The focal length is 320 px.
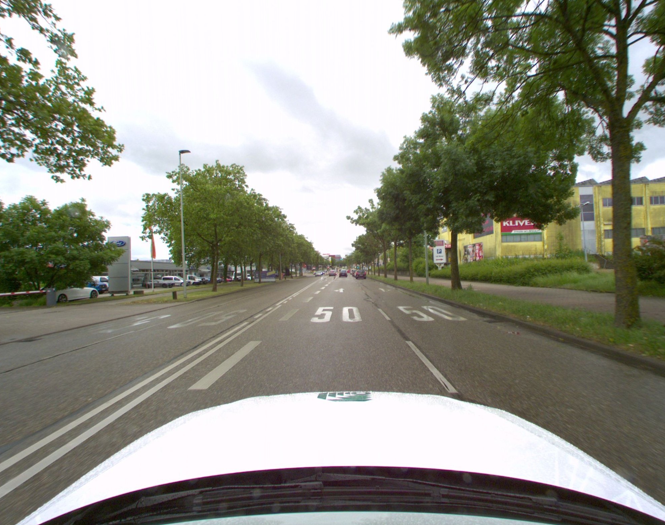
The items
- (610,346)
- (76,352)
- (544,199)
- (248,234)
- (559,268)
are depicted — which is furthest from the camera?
(248,234)

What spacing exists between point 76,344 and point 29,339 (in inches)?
122

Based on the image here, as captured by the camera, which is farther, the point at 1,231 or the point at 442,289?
the point at 1,231

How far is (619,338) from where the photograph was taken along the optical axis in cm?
564

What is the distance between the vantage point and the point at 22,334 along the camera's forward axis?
10.6 meters

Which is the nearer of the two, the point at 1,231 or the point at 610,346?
the point at 610,346

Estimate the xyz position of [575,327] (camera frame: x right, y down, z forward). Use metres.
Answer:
(5.19, 1.37, 6.79)

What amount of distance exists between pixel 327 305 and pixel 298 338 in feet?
22.5

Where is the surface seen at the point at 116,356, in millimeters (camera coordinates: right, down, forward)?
(-4171, 1806, 6362)

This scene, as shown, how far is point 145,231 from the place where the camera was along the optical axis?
28.4 metres

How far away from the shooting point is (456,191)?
1306 cm

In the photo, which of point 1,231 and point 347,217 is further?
point 347,217

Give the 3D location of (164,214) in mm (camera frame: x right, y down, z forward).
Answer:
(-14141, -3945, 27853)

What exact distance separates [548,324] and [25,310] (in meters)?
24.0

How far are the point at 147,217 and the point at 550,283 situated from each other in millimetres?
28934

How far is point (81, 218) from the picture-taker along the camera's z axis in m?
21.8

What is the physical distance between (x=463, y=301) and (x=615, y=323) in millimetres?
6991

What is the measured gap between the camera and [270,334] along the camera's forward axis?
7.80 metres

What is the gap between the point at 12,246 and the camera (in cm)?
1895

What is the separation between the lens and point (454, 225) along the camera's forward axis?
13871mm

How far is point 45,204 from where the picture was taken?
812 inches

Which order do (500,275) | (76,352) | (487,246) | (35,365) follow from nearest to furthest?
(35,365) < (76,352) < (500,275) < (487,246)

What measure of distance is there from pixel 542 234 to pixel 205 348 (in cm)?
5029
